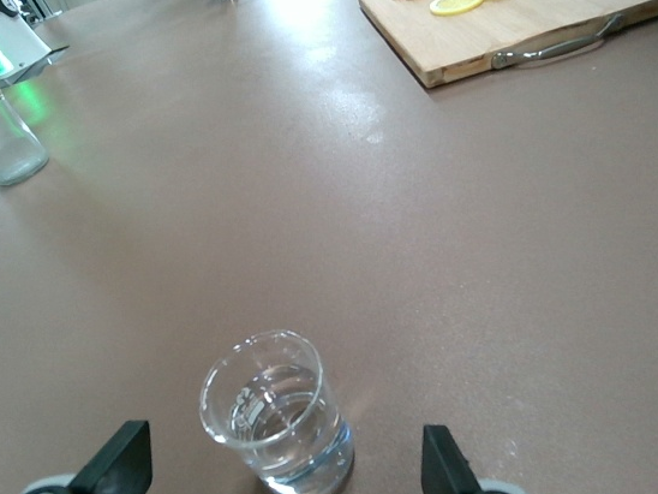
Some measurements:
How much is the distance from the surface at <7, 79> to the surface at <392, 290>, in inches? 41.5 inches.
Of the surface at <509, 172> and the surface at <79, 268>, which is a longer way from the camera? The surface at <79, 268>.
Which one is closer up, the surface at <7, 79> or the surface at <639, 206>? The surface at <639, 206>.
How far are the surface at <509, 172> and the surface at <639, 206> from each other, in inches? 3.1 inches.
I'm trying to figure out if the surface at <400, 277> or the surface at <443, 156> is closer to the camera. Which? The surface at <400, 277>.
